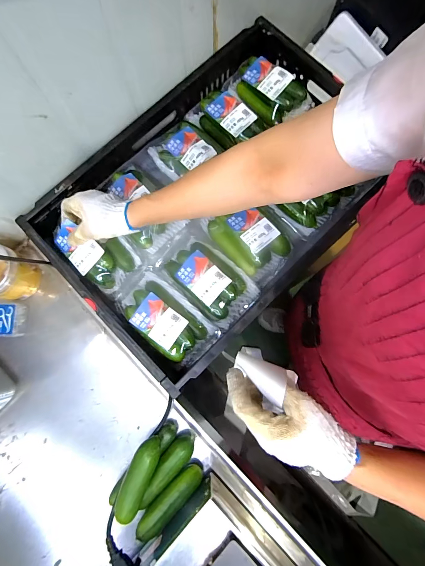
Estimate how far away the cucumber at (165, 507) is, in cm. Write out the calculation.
Edges: (200, 464), (137, 539)
Physical size ≈ 15.0 cm
Size in the image = √((200 - 137)² + (539 - 464)²) = 98 px
Focal length ≈ 300 px
Depth = focal length × physical size / size in the image = 300 × 15.0 / 98 = 45.9 cm
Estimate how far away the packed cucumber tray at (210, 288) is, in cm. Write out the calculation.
Edges: (170, 251), (242, 313)
Physical size ≈ 16.1 cm
Size in the image = √((242 - 170)² + (313 - 251)²) = 95 px
Depth = focal length × physical size / size in the image = 300 × 16.1 / 95 = 50.8 cm
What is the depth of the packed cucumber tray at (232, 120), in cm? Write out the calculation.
Edges: (208, 94), (253, 136)
Physical size ≈ 11.7 cm
Size in the image = √((253 - 208)² + (136 - 94)²) = 62 px
Depth = focal length × physical size / size in the image = 300 × 11.7 / 62 = 56.6 cm
